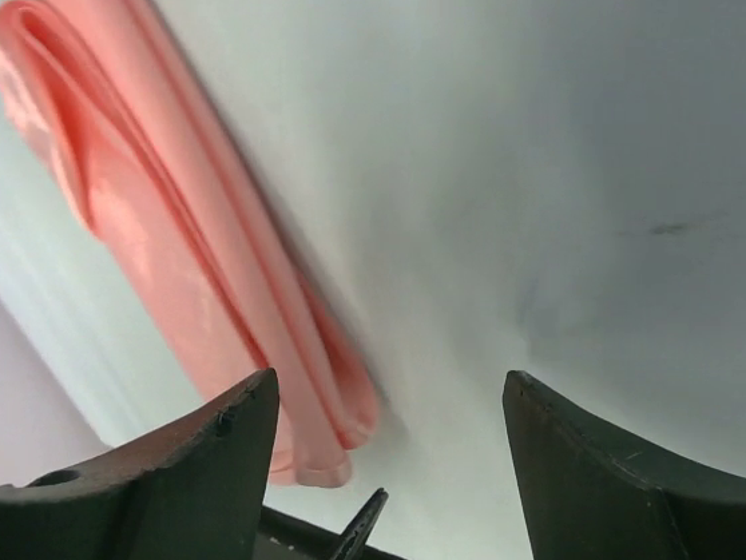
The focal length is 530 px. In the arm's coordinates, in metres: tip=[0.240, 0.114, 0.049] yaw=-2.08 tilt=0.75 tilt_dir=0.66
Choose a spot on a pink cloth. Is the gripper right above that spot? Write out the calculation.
Pink cloth: pixel (102, 96)
Going straight down, the gripper lands at: (461, 323)
Gap right in the picture ≈ -0.167 m
Gap up in the picture ≈ 0.052 m
Picture right, in the arm's axes = (cos(yaw), sin(yaw)) = (cos(-2.08), sin(-2.08)) = (-0.487, -0.873)
Picture up, in the arm's axes = (-sin(yaw), cos(yaw)) = (0.873, -0.487)
Move = gap right × picture right + gap up × picture up = -0.167 × (-0.487, -0.873) + 0.052 × (0.873, -0.487) = (0.127, 0.120) m
Target = tip + move = (0.240, 0.114) + (0.127, 0.120) = (0.367, 0.234) m
Distance to move = √(0.127² + 0.120²) = 0.175 m
Lined up (within 0.02 m)? 0.175 ≥ 0.02, so no
